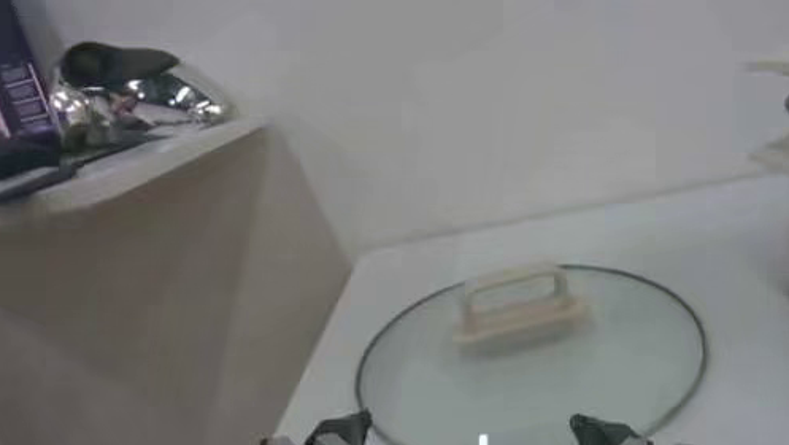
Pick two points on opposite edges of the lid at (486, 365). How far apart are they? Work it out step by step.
Actual size: about 27.4 cm
Edge pixels: (359, 365), (704, 365)
Apparent size = 704 - 359 = 345 px
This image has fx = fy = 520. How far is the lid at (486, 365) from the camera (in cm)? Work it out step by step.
Depth = focal length * actual size / apparent size = 520 * 27.4 / 345 = 41.3 cm
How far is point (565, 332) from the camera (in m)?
0.438
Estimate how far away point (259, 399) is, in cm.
85.2
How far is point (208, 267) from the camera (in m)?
0.746
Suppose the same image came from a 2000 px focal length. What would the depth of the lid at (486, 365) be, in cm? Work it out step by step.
Depth = focal length * actual size / apparent size = 2000 * 27.4 / 345 = 158.8 cm
